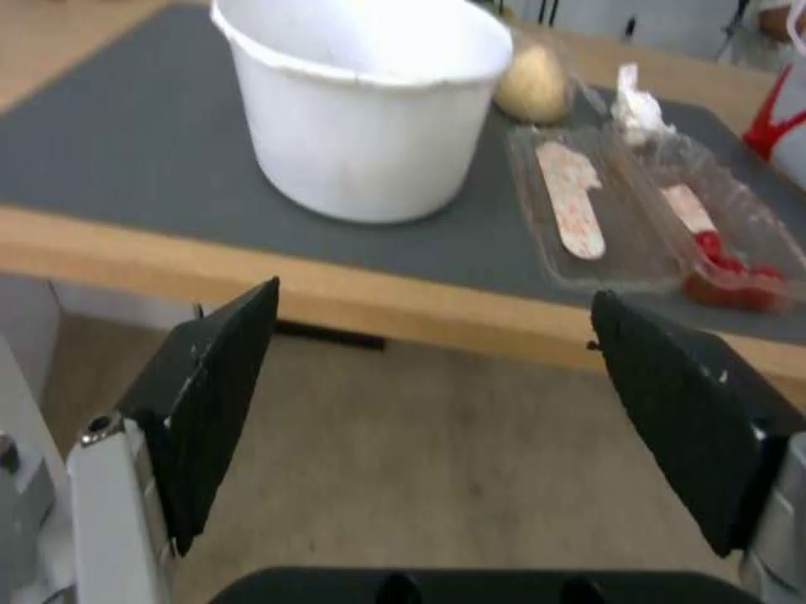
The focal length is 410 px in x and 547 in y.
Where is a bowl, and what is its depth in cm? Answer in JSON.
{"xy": [362, 110], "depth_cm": 24.8}
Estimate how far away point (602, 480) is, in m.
1.125
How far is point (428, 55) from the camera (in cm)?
39.9
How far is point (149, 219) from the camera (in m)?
0.283
